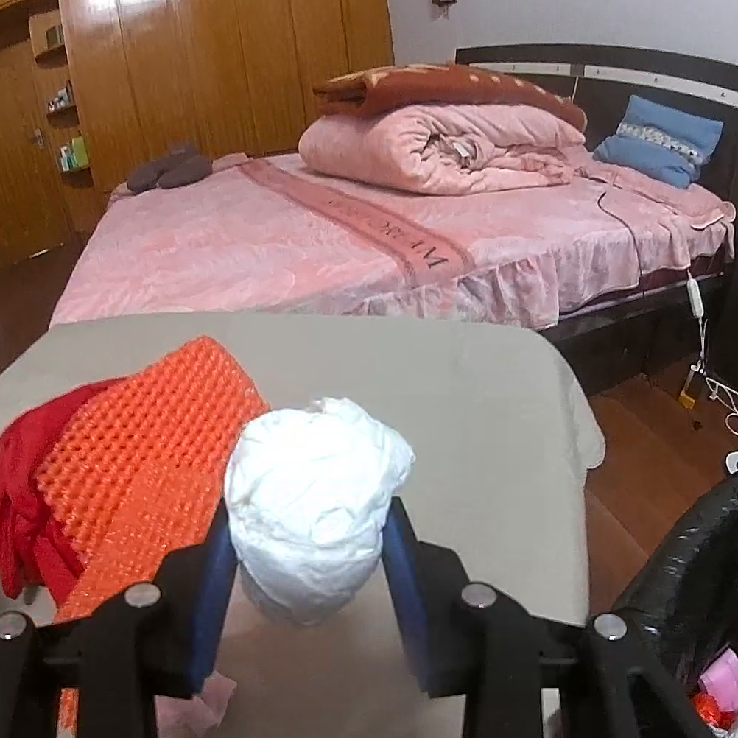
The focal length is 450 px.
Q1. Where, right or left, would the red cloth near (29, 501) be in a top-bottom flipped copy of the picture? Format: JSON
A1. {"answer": "left"}

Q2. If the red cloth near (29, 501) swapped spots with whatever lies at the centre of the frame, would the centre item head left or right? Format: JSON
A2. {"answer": "left"}

